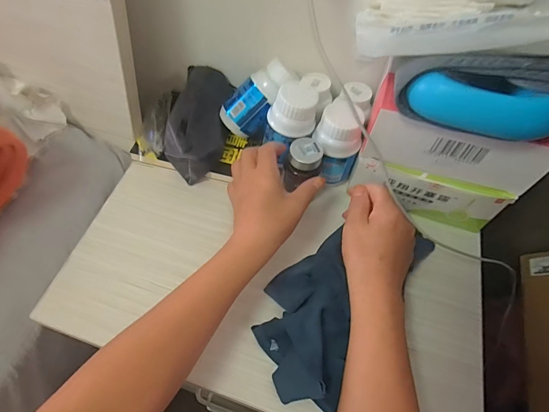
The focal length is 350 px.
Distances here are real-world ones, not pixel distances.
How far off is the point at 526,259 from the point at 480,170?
30.4 cm

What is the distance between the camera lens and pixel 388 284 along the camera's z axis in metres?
0.339

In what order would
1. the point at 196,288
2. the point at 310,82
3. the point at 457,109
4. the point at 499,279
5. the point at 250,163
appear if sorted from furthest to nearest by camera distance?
the point at 499,279
the point at 310,82
the point at 250,163
the point at 457,109
the point at 196,288

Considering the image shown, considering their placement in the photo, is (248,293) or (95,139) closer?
(248,293)

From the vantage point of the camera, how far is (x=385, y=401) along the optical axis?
0.311 meters

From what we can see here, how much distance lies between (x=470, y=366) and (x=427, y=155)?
22.9cm

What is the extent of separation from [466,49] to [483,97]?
1.91 inches

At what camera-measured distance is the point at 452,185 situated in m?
0.425

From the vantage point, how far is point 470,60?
31.6 cm

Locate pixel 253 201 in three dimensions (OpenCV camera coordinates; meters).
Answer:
(-0.023, -0.005, 0.371)

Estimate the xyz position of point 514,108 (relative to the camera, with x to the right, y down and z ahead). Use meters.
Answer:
(0.209, -0.086, 0.332)

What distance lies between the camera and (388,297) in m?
0.337

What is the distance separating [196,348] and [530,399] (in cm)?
46.9

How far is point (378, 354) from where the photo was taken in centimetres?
32.5

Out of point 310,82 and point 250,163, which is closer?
point 250,163

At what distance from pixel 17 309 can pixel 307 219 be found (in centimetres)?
36.3

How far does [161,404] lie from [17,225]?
0.306 metres

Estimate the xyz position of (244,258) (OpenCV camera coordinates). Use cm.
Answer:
(-2.9, 4.9, 33.4)

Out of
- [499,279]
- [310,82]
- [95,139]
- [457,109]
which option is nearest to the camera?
[457,109]

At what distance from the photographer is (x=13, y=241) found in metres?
0.412

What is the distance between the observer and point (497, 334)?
20.99 inches

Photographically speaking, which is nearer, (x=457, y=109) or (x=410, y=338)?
(x=457, y=109)

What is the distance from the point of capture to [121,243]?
44.6 cm
